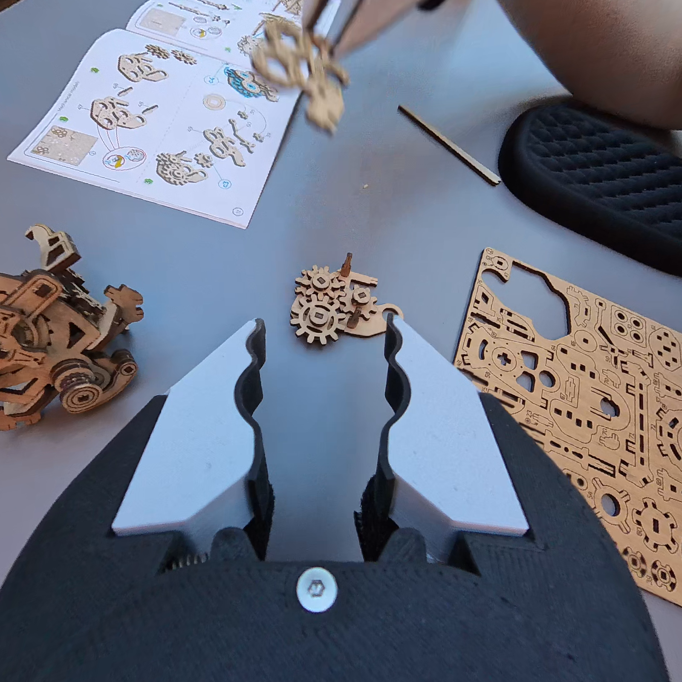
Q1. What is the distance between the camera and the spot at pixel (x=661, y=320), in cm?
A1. 24.8 cm

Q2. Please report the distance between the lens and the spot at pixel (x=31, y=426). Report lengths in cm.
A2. 13.9 cm

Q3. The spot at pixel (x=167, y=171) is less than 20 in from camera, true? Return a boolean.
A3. true

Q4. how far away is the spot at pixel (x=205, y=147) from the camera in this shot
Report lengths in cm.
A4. 22.7 cm

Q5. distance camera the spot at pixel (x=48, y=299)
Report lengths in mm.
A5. 111 mm

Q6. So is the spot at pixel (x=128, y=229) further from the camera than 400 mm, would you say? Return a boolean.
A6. false

